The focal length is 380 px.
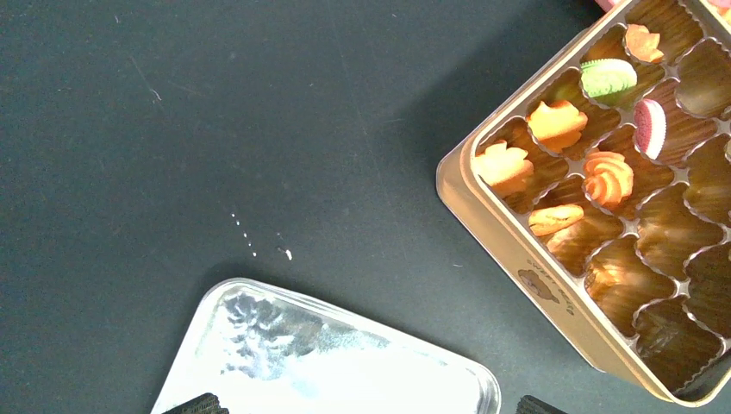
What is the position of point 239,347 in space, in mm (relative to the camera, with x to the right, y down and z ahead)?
(-74, 79, 214)

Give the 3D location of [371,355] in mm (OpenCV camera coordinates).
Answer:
(2, 87, 223)

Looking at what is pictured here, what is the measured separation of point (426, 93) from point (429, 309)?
0.14 m

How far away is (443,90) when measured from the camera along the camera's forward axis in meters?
0.25

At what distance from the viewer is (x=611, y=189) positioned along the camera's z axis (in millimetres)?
213

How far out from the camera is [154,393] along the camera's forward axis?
20.8cm

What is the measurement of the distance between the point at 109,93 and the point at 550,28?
29.4 centimetres

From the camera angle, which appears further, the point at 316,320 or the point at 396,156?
the point at 396,156

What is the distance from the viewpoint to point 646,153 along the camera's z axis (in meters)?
0.21

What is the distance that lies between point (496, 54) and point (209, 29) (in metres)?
0.19

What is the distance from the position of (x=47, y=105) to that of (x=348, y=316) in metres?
0.21

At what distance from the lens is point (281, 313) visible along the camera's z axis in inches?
8.58

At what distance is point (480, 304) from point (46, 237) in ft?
0.85

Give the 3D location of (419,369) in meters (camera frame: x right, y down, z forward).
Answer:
(0.030, 0.096, 0.225)

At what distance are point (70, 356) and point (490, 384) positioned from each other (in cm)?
24.3

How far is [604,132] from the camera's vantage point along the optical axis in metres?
0.21

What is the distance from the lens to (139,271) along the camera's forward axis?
8.43 inches

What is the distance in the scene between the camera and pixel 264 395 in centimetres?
21.3

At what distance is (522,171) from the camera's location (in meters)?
0.21

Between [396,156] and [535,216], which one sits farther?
[396,156]
